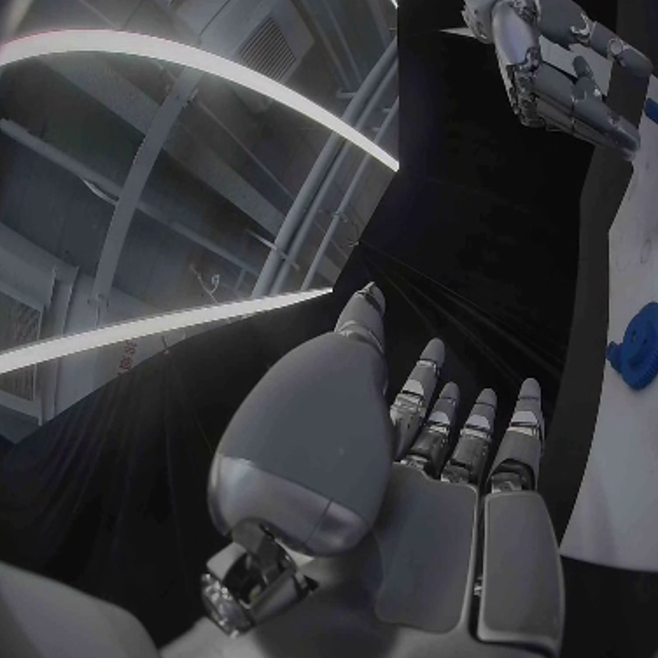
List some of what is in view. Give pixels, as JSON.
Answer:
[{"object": "gear", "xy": [643, 345]}]

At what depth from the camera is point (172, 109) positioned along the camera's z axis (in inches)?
50.54

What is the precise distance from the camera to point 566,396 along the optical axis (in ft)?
0.74

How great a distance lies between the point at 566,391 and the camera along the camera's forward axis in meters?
0.23

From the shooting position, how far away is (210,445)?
28.82 inches

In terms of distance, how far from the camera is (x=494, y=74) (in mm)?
665

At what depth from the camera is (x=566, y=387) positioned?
233mm
